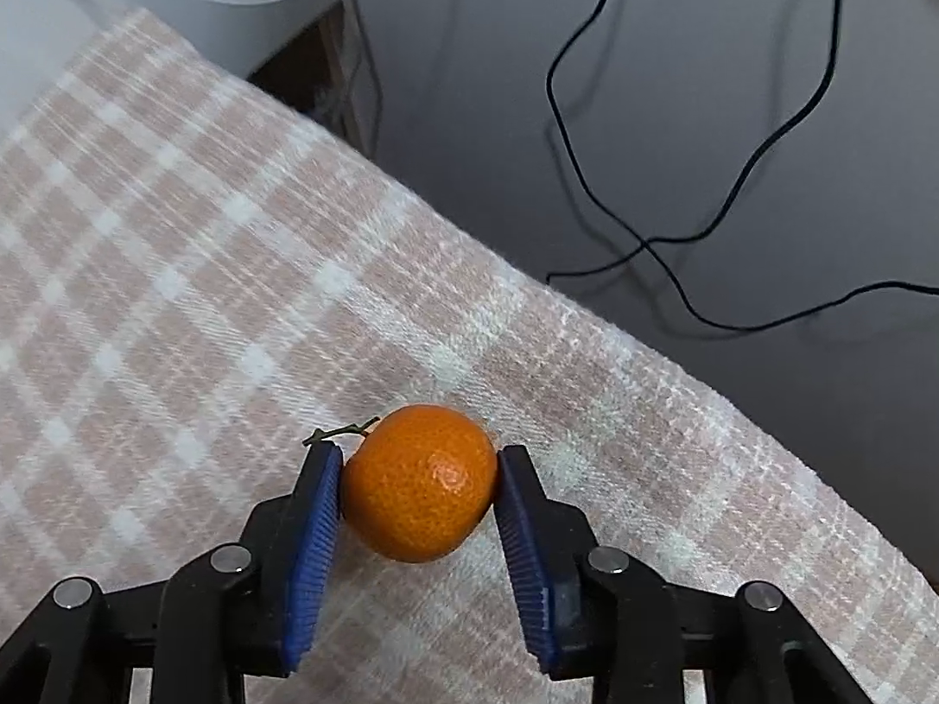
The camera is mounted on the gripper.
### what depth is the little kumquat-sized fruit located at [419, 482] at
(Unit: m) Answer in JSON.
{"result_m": 0.113}

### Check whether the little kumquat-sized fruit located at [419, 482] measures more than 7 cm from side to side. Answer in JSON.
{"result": false}

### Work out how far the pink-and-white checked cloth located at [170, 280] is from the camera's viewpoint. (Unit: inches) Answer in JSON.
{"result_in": 7.2}

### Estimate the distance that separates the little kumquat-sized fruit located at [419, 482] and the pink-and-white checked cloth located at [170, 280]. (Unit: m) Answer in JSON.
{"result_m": 0.125}

